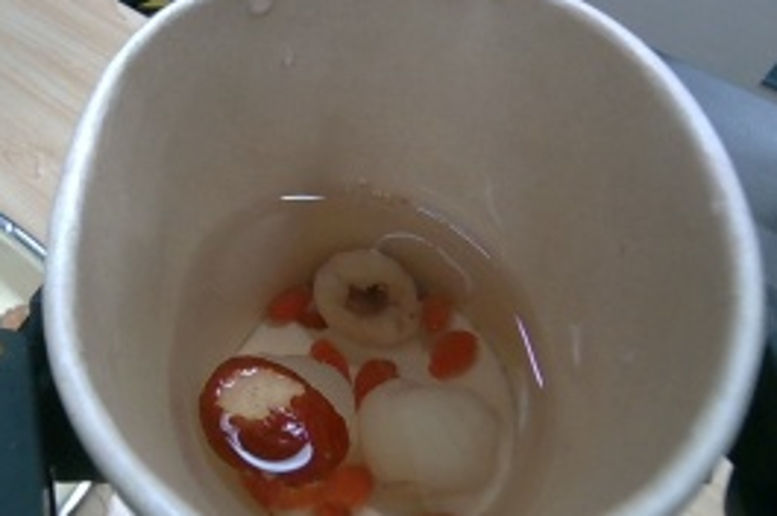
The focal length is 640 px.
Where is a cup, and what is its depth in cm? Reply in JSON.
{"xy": [391, 218], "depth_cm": 14.3}
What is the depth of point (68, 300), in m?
0.07
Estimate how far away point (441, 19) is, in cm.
10.3
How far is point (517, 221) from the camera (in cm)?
11.8
